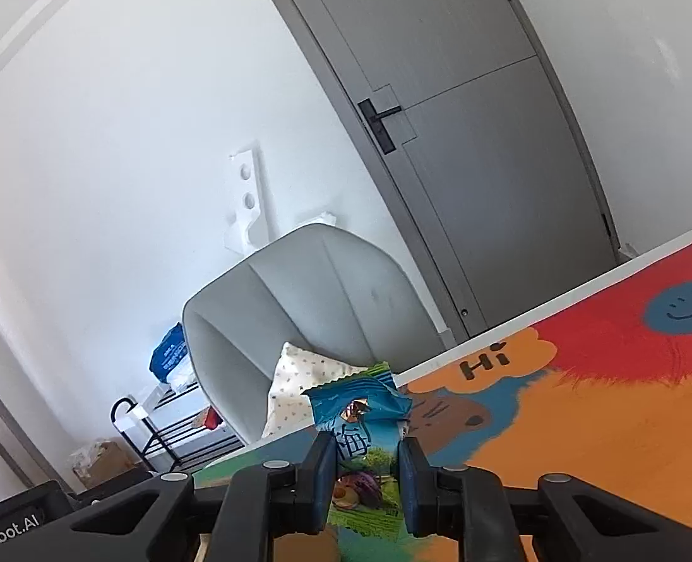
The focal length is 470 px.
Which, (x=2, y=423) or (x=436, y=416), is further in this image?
(x=2, y=423)

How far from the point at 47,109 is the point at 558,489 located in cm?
239.0

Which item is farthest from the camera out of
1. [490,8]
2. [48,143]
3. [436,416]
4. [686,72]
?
[48,143]

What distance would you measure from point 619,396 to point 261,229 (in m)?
1.611

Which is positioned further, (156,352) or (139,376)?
(139,376)

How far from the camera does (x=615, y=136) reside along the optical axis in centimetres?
139.9

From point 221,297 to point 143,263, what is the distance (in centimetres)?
125.6

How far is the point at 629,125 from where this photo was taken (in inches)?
49.48

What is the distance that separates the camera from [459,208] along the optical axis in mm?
1823

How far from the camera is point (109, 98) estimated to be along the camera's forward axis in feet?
5.785

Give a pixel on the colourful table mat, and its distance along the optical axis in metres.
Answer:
(638, 420), 0.281 metres

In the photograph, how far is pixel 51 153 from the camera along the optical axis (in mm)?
1843

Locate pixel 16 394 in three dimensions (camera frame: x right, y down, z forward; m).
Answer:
(-1.900, 0.586, 2.159)

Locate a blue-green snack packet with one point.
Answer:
(360, 420)

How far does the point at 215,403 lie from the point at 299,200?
3.921 ft

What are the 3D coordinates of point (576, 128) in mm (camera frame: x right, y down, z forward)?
(906, -633, 1663)

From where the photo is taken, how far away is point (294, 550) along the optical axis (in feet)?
0.814

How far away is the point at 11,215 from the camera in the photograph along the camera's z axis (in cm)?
194.3

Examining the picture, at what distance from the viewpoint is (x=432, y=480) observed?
9.5cm
